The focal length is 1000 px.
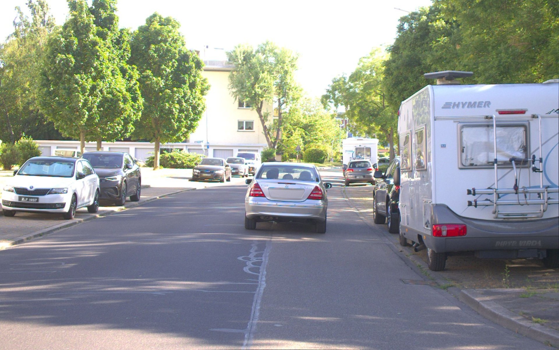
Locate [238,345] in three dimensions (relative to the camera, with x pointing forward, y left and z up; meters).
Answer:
(8.04, 0.31, -1.39)

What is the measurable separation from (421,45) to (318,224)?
24.8 m

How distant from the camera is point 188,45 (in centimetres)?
7186

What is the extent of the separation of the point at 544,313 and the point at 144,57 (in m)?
63.7

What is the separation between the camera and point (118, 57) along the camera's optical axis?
62.8 m

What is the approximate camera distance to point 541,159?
13353mm

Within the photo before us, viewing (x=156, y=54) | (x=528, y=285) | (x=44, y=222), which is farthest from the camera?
(x=156, y=54)

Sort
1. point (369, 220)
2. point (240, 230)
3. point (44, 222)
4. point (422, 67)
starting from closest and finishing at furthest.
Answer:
1. point (240, 230)
2. point (44, 222)
3. point (369, 220)
4. point (422, 67)

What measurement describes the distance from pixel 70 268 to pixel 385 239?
26.1 feet

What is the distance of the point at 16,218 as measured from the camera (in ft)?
73.6

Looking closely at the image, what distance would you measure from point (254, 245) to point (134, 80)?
4771 centimetres

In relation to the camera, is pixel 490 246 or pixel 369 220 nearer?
pixel 490 246

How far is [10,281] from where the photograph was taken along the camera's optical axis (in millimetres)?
12144

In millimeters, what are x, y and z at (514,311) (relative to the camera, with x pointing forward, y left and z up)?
(10147, -2406, -1418)

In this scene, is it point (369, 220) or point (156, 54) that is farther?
point (156, 54)

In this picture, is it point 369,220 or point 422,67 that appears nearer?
point 369,220

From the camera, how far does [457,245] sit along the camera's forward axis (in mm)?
13302

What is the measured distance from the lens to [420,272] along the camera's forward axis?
14431 millimetres

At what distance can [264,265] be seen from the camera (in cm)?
1418

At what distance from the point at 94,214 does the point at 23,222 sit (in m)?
3.47

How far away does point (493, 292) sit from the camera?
11558 mm

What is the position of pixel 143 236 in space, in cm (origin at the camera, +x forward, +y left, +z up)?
(1867, 250, -121)

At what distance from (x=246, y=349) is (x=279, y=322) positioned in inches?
55.2
